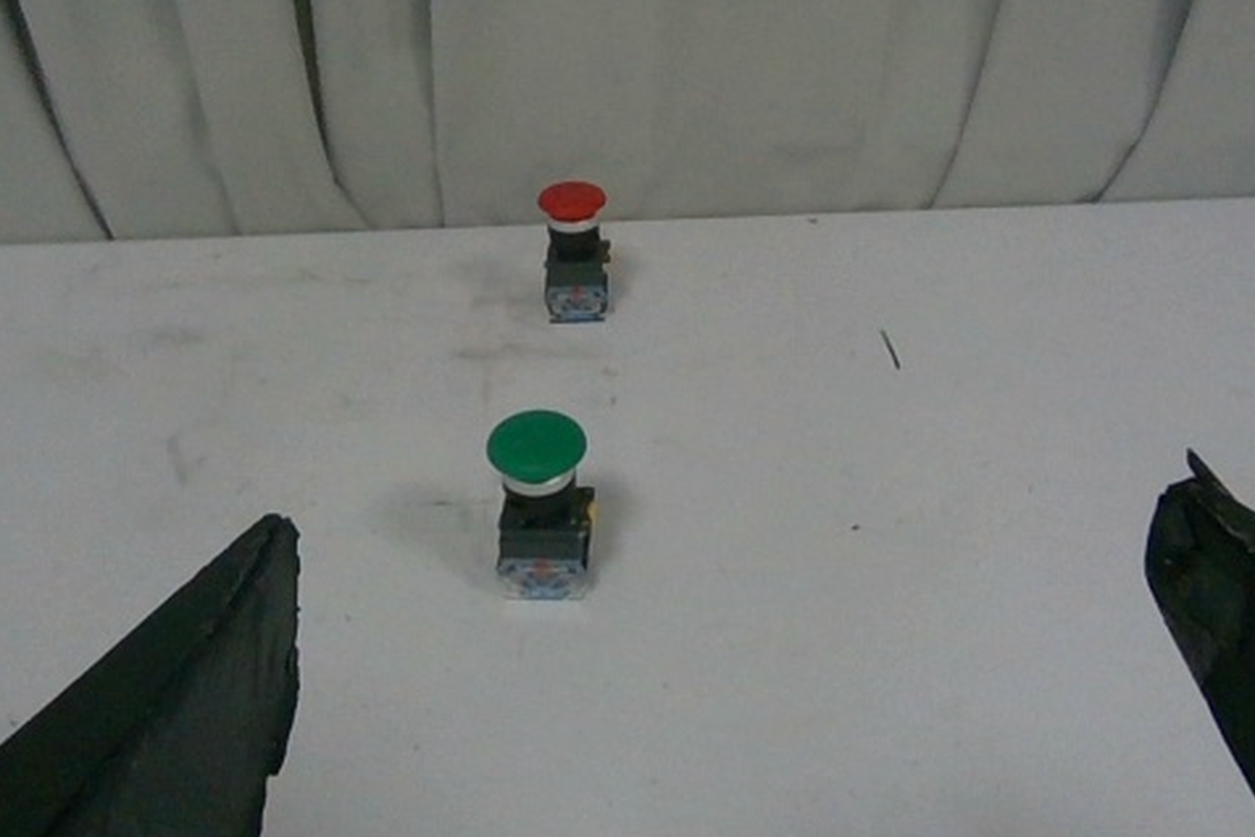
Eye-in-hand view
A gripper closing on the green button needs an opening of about 37 mm.
